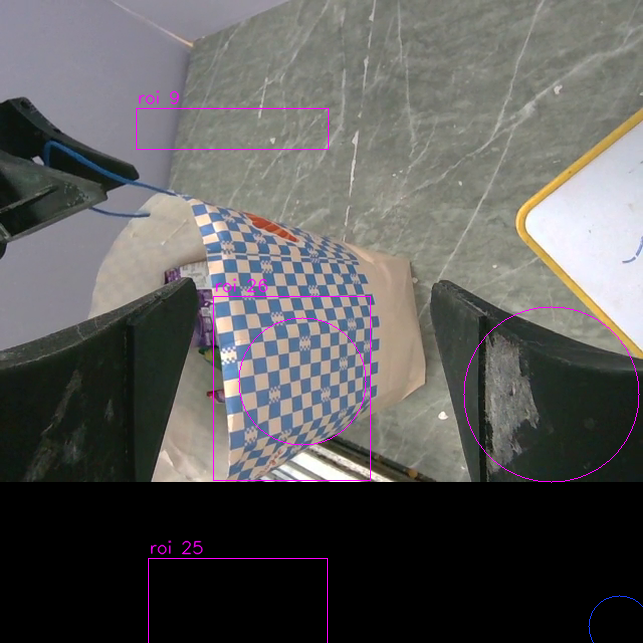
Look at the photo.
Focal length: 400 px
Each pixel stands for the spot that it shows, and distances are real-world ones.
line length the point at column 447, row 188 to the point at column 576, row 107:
16 cm.
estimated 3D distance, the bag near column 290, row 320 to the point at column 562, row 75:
39 cm.
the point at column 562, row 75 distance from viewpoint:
43 cm.
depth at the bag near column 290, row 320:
32 cm.
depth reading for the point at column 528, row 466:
8 cm.
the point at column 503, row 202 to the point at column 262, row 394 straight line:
33 cm.
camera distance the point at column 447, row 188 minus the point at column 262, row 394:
19 cm.
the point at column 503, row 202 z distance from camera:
44 cm.
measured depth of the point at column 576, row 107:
41 cm.
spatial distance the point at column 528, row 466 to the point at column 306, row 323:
26 cm.
